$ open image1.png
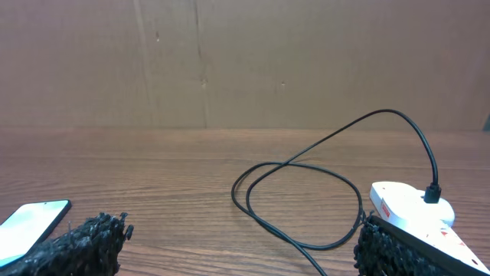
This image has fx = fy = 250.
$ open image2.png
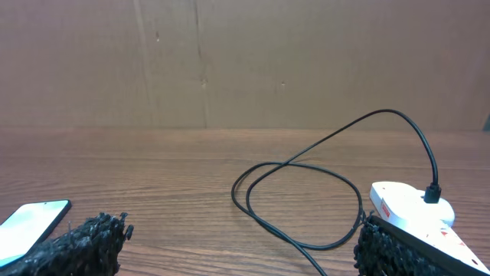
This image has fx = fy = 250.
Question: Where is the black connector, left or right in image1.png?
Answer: right

